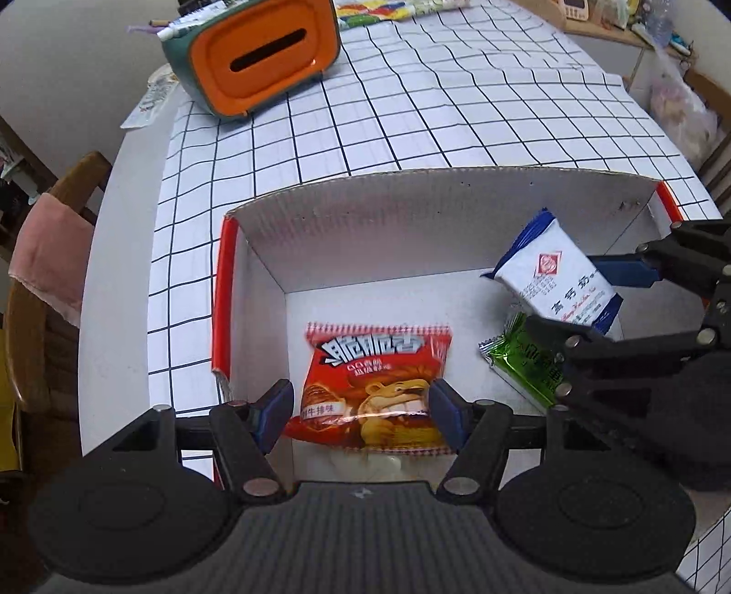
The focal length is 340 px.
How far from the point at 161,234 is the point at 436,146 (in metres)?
0.30

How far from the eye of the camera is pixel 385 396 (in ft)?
0.56

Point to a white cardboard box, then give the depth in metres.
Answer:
(411, 215), 0.193 metres

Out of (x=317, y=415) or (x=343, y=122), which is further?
(x=343, y=122)

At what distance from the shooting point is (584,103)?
0.33 metres

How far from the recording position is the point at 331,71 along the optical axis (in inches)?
15.32

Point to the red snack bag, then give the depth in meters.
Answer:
(375, 375), 0.180 meters

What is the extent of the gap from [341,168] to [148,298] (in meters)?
0.23

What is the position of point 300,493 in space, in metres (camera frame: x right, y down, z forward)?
(-0.011, 0.035, 0.056)

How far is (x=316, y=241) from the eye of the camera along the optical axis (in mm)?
208

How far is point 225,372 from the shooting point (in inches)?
5.57

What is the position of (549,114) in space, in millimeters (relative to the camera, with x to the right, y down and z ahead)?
(226, -228, 321)

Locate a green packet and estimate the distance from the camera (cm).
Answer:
(526, 361), 20.7 cm

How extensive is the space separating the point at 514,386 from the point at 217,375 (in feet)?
0.62

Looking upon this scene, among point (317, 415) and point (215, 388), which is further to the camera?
point (215, 388)

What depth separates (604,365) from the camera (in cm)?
10.4

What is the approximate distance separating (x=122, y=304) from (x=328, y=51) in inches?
14.95

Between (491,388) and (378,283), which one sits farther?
(378,283)

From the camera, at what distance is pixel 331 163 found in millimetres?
317

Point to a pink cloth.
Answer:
(46,247)

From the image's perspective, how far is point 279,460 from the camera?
0.19 metres
